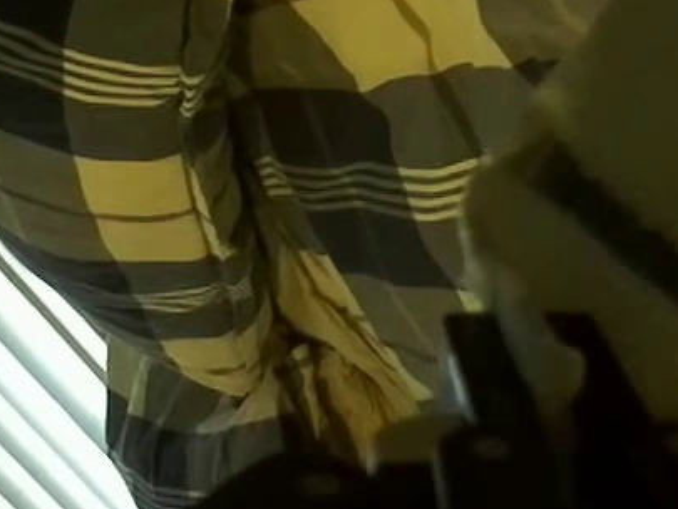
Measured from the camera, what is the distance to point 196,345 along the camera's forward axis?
110.3 centimetres

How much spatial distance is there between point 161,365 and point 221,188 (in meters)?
0.35

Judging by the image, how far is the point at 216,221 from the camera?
0.91 metres

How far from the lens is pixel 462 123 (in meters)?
0.72

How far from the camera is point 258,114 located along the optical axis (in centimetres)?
91.8

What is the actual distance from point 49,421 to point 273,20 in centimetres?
103.1

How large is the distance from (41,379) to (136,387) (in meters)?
0.33

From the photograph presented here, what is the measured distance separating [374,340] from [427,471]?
93.5cm

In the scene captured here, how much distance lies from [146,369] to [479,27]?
0.80m

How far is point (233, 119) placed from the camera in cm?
95.2

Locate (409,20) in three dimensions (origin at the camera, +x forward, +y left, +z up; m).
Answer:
(0.669, -0.038, 0.128)

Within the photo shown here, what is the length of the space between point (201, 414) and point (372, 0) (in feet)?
2.25

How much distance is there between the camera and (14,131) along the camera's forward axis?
2.625 feet

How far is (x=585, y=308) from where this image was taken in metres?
0.16

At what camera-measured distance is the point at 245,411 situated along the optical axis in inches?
48.29

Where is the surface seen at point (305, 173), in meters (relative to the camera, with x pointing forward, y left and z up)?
(0.922, 0.025, 0.061)

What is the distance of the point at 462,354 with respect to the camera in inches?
6.20

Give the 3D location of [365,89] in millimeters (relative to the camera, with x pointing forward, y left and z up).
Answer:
(765, -16, 103)
